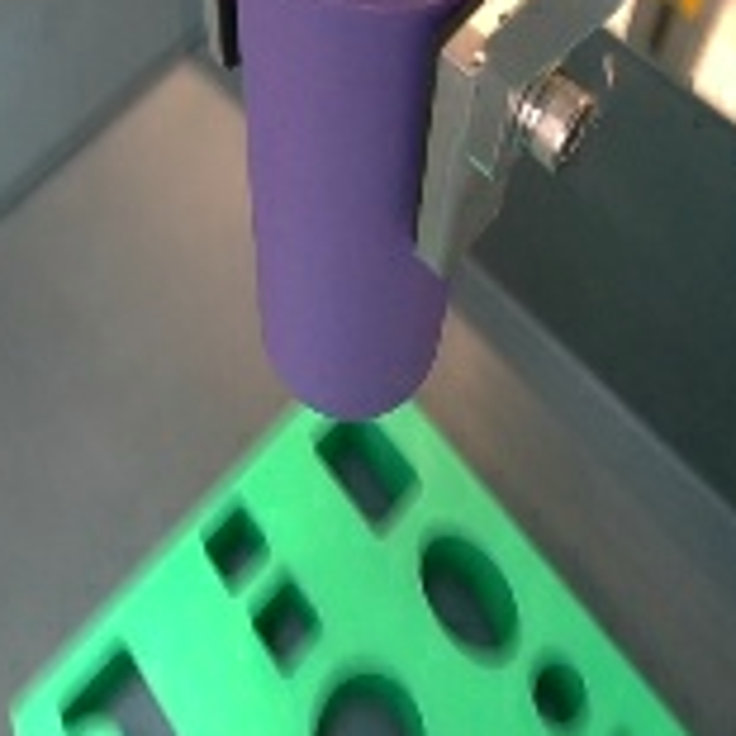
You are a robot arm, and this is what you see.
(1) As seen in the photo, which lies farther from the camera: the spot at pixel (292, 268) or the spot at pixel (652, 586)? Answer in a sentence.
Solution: It would be the spot at pixel (652, 586).
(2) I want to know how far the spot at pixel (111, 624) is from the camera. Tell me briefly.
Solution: Close to 36.6 centimeters.
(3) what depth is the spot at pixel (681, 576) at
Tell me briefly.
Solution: Roughly 45.2 centimeters.
